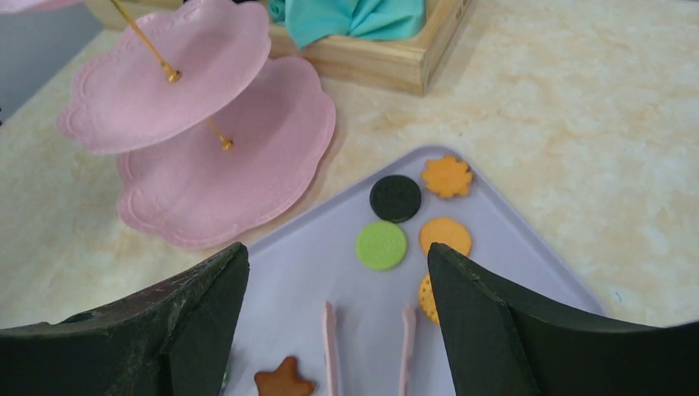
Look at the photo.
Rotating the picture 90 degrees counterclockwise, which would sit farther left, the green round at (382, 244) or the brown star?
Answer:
the green round
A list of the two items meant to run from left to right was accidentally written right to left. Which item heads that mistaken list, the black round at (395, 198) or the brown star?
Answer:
the black round
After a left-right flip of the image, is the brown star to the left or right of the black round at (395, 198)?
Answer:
right
